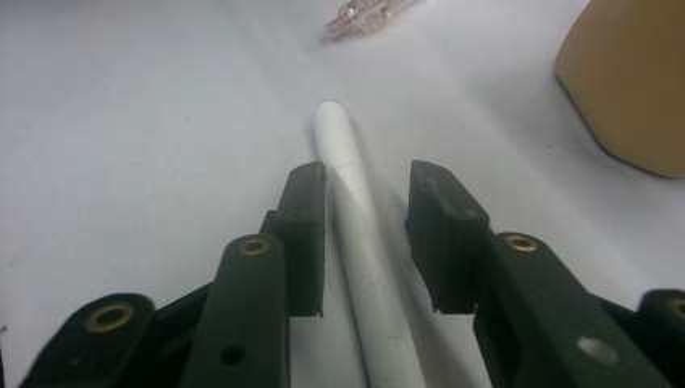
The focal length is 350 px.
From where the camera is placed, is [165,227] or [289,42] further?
[289,42]

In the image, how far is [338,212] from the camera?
108mm

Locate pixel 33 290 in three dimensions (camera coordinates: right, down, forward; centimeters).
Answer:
(-8.7, 2.7, 9.8)

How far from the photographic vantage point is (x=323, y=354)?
91 mm

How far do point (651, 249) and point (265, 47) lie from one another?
0.153 metres

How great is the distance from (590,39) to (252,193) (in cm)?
12.0

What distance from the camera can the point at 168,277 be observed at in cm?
10.0

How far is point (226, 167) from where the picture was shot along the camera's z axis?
0.387 ft

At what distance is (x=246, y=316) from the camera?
0.052m

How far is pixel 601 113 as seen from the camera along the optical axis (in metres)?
0.113

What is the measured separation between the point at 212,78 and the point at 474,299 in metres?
0.121

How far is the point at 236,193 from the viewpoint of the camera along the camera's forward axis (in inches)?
4.47

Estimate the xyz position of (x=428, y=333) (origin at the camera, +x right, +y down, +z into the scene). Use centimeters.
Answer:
(2.3, 3.7, 9.3)

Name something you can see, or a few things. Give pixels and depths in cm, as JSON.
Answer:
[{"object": "plain white pen", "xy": [356, 212], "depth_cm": 10.7}]

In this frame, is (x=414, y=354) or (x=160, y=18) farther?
(x=160, y=18)

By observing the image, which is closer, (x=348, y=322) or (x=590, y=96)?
(x=348, y=322)

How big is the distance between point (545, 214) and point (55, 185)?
0.159 meters

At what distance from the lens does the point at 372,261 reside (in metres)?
0.099
